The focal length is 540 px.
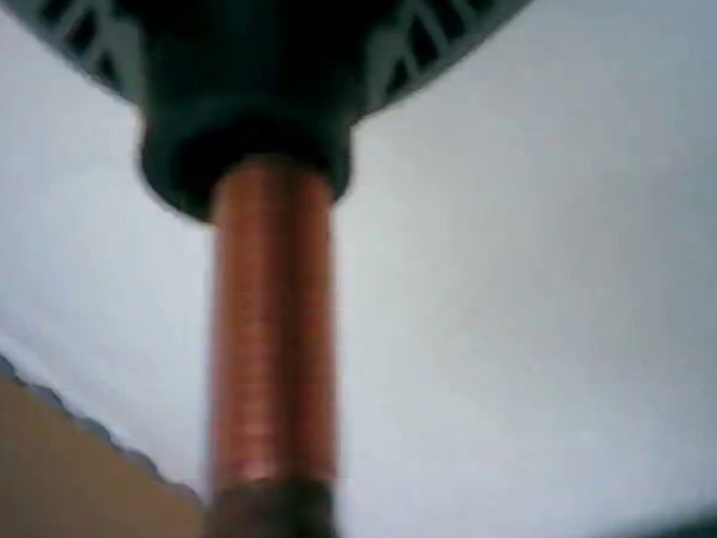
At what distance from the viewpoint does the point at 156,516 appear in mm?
193

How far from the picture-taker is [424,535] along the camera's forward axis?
0.22 m

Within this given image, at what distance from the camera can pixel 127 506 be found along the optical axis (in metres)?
0.19

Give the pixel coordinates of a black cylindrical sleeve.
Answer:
(245, 126)

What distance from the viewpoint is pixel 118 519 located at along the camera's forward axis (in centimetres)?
18.9
